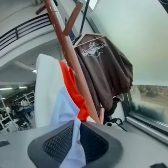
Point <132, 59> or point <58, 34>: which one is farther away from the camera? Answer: Point <132, 59>
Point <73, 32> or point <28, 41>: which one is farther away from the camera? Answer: Point <28, 41>
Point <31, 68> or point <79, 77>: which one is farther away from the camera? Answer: Point <31, 68>
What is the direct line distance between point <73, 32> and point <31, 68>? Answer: 340.6 cm
